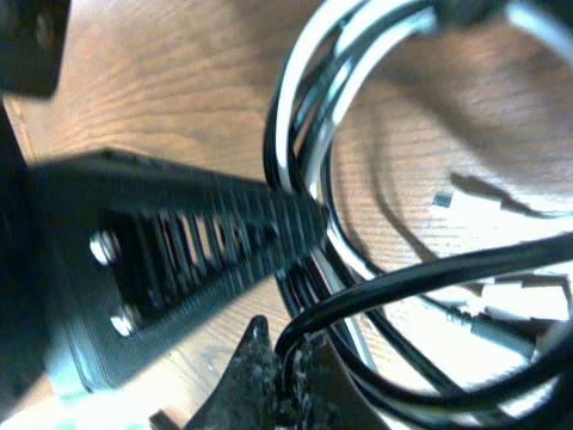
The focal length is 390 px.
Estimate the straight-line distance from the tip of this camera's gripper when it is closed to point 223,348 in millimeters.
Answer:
285

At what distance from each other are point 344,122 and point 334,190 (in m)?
0.036

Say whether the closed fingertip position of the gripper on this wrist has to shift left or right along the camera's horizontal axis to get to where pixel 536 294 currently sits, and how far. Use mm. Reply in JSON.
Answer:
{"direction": "right", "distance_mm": 94}

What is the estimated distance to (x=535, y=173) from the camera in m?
0.134

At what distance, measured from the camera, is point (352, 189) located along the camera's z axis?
194 mm

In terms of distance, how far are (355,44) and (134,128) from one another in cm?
28.5

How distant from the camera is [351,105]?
18.0cm

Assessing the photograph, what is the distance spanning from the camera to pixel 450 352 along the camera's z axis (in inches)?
7.02

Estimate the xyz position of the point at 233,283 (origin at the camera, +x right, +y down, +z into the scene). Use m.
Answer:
(-0.015, 0.019, 0.110)

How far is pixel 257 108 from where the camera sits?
0.229 m

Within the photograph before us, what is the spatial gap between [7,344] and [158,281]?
0.036 meters

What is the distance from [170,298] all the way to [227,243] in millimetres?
22

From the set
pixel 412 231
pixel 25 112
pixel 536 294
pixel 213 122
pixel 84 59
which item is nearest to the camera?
pixel 536 294

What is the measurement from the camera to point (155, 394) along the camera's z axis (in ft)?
1.951

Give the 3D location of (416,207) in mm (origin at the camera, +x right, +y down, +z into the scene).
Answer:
(56, -3, 171)

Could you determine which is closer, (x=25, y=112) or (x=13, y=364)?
(x=13, y=364)

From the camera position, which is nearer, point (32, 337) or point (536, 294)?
point (32, 337)

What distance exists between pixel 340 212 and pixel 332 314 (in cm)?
11.1

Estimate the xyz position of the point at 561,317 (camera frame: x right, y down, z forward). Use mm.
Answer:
(97, 36, 138)

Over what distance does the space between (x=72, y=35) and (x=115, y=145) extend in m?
0.139

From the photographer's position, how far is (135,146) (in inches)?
14.90

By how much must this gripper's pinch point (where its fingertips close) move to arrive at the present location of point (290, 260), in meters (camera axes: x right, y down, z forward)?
(0.004, -0.021, 0.019)

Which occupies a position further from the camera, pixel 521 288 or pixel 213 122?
pixel 213 122

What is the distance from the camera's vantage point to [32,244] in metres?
0.090

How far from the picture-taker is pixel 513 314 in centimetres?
15.1

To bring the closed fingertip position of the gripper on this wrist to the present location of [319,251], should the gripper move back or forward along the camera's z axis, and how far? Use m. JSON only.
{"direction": "forward", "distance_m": 0.022}

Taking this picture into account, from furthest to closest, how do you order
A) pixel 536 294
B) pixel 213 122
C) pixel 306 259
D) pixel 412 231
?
pixel 213 122 > pixel 412 231 > pixel 536 294 > pixel 306 259
